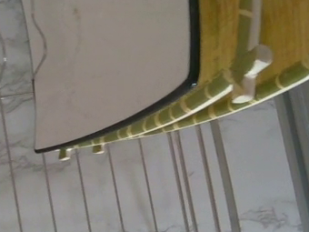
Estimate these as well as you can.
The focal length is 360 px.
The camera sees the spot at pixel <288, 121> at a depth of thirty-nine centimetres.
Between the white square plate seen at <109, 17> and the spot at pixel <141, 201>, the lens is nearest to the white square plate seen at <109, 17>.
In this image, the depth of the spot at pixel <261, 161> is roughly thirty-eight centimetres.
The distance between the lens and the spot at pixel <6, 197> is thirty-three centimetres.
